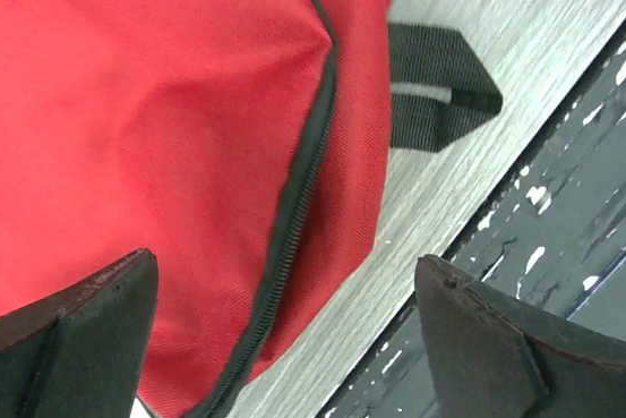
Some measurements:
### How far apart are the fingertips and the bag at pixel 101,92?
about 10.9 cm

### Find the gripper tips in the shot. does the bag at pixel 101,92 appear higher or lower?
higher

